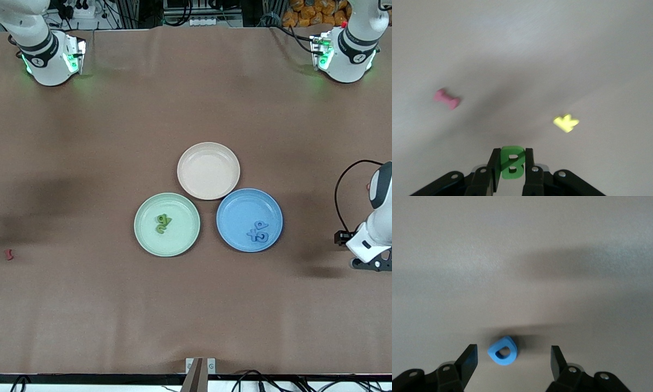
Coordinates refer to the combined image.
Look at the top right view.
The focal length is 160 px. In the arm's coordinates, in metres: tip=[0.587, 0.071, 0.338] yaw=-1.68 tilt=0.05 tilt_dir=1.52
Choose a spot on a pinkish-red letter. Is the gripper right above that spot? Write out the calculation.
Pinkish-red letter: pixel (446, 99)
Spot straight below the gripper: (513, 156)
Gap right in the picture ≈ -0.099 m
Gap up in the picture ≈ 0.053 m
Picture right, in the arm's axes = (cos(yaw), sin(yaw)) = (cos(-1.68), sin(-1.68)) = (-0.109, -0.994)
Picture up, in the arm's axes = (-sin(yaw), cos(yaw)) = (0.994, -0.109)
Move = gap right × picture right + gap up × picture up = -0.099 × (-0.109, -0.994) + 0.053 × (0.994, -0.109) = (0.063, 0.093) m
New position = tip + move = (0.587, 0.071) + (0.063, 0.093) = (0.650, 0.164) m
Distance to move = √(0.063² + 0.093²) = 0.112 m
Lined up (within 0.02 m)? 0.112 ≥ 0.02, so no
